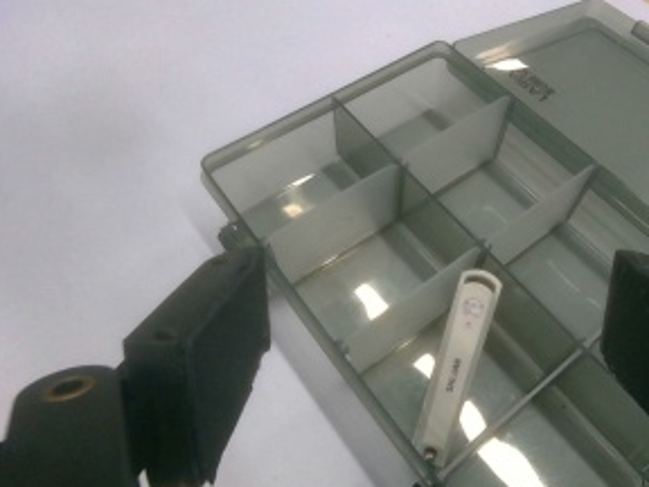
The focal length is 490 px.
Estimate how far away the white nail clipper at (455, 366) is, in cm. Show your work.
Real span ≈ 1.2 cm
Edges: (437, 361), (471, 371)
Span in the image = √((471 - 437)² + (371 - 361)²) = 35 px
Distance from the camera = focal length × real span / span in the image = 490 × 1.2 / 35 = 16.8 cm
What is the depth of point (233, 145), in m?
0.196
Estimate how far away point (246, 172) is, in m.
0.210
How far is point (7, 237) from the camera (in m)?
0.218
